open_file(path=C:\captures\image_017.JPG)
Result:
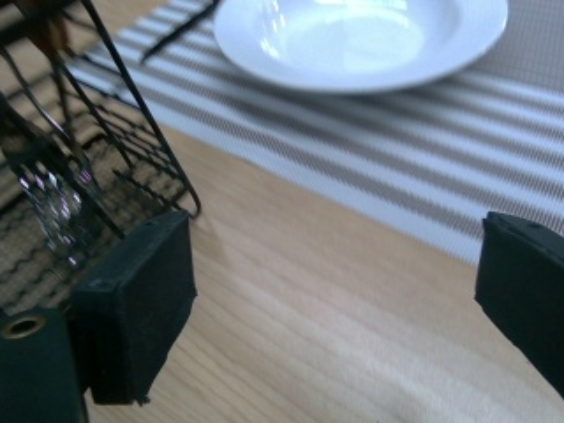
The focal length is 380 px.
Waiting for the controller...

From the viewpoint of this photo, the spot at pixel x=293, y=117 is 0.268 m away.
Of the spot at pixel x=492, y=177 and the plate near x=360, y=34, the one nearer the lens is the spot at pixel x=492, y=177.
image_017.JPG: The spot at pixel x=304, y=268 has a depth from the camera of 0.198 m.
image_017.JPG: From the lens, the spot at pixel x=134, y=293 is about 0.069 m away.
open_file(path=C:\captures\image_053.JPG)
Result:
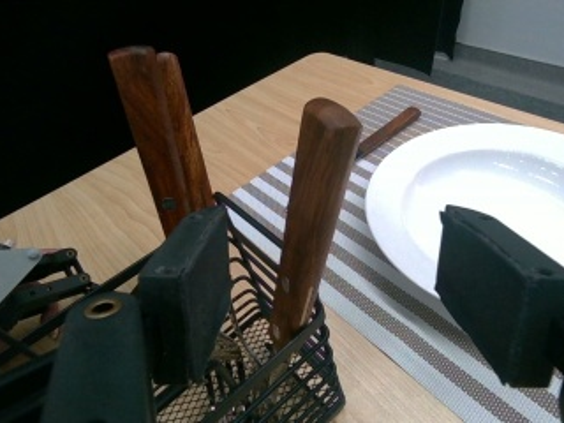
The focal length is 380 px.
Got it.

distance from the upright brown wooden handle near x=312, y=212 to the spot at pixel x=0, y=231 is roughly 0.459 m
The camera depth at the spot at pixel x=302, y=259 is 0.114 m.
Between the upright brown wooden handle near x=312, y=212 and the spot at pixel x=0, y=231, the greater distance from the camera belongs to the spot at pixel x=0, y=231.
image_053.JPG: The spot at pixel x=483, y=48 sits 1.711 m from the camera.
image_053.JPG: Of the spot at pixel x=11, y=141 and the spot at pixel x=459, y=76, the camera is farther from the spot at pixel x=459, y=76.
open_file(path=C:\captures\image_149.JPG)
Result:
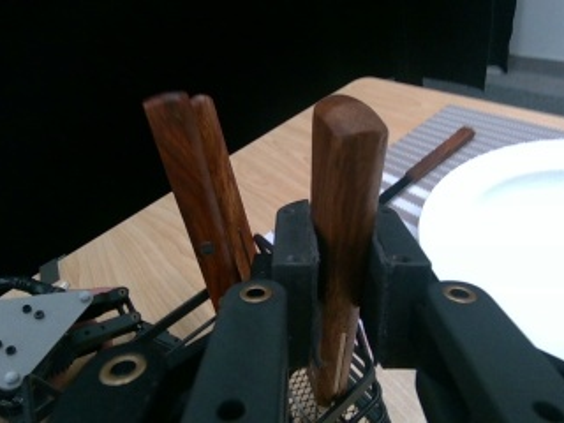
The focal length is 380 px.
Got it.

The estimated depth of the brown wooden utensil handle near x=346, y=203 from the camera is 0.074 m.
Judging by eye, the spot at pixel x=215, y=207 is 0.157 m from the camera.
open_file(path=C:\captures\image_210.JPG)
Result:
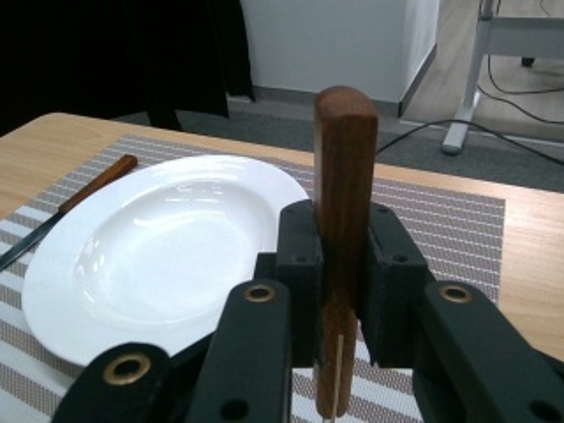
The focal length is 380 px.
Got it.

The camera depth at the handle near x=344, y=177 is 0.076 m.
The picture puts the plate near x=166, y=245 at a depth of 0.324 m.
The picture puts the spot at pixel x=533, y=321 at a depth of 0.236 m.
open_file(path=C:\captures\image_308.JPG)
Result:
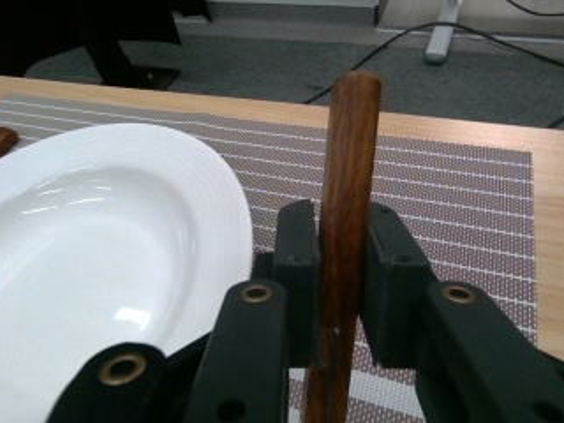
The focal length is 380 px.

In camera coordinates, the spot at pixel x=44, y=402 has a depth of 0.178 m.
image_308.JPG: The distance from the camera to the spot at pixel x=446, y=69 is 1.294 m.
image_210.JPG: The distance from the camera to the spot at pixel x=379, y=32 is 1.541 m.
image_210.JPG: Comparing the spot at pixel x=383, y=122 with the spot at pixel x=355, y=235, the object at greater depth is the spot at pixel x=383, y=122.
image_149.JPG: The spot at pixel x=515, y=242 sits 0.286 m from the camera.
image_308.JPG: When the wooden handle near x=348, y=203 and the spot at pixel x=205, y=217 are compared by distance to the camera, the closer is the wooden handle near x=348, y=203.
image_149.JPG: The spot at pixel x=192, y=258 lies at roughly 0.402 m from the camera.
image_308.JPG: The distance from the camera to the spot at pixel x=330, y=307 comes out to 0.086 m.
